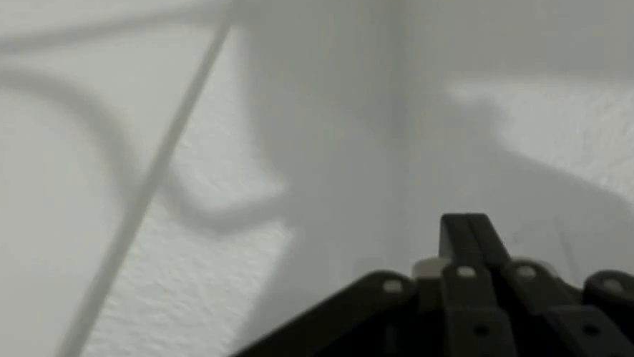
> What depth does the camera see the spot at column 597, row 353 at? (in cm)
It's about 8.6 centimetres away.
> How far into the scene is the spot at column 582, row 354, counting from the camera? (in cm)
I'd estimate 8.6 centimetres.
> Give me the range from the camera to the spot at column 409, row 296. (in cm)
That's 11.7 centimetres.
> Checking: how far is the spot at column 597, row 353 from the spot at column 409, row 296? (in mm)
I'd say 42 millimetres.
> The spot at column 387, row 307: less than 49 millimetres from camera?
No
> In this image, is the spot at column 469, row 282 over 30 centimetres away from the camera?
No
